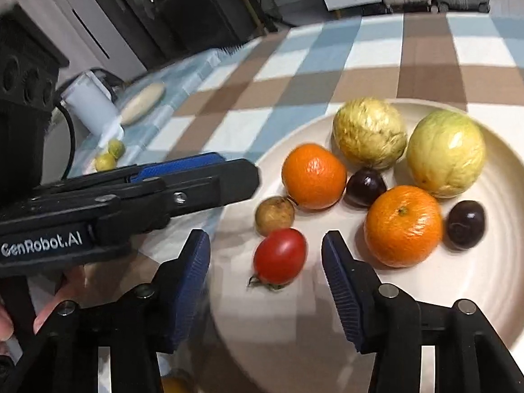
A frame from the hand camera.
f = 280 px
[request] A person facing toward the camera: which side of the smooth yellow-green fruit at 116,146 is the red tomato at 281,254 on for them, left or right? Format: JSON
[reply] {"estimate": "left"}
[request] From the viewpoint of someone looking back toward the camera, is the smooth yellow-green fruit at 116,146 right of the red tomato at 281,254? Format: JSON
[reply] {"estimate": "yes"}
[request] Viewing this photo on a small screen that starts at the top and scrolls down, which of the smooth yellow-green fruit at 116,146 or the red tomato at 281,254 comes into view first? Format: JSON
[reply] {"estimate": "the smooth yellow-green fruit"}
